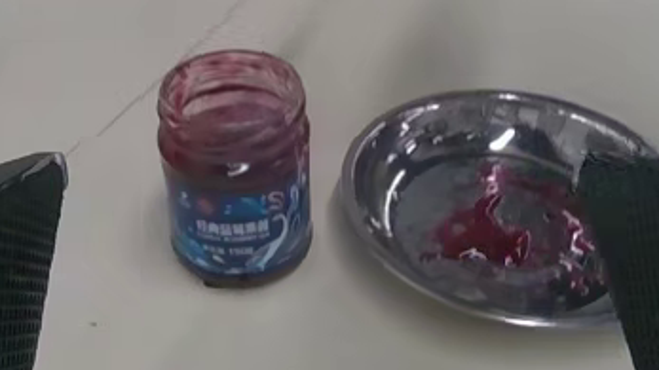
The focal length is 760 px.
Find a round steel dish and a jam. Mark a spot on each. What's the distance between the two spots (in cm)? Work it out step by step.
Round steel dish: at (428, 162), depth: about 33.4 cm
Jam: at (234, 124), depth: about 25.0 cm
Offset across the image: about 8.5 cm
Depth offset = 33.4 - 25.0 = 8.4 cm
Distance = sqrt(offset across the image^2 + depth offset^2) = sqrt(8.5^2 + 8.4^2) = 12.0 cm
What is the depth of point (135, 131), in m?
0.377
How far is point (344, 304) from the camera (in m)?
0.281
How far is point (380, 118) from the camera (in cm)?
33.8
